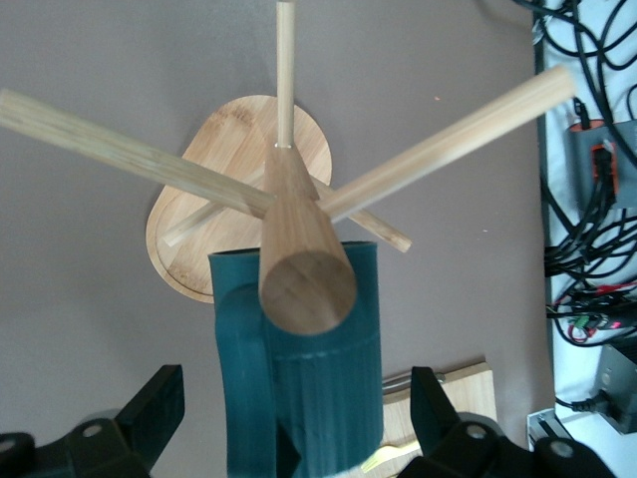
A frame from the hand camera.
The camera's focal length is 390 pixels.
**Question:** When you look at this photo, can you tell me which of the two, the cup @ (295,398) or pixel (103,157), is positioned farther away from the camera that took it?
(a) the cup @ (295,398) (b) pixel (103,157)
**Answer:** a

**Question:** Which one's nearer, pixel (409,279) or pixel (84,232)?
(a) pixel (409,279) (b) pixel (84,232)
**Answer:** b

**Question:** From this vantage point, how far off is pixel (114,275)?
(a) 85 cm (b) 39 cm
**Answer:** b

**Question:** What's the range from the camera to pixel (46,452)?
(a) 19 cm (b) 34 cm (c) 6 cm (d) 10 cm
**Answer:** d

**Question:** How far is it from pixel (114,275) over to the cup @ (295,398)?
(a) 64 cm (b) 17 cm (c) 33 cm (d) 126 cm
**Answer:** c

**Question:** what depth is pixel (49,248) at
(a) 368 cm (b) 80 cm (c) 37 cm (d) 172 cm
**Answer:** c

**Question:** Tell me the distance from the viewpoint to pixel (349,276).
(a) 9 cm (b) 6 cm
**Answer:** a

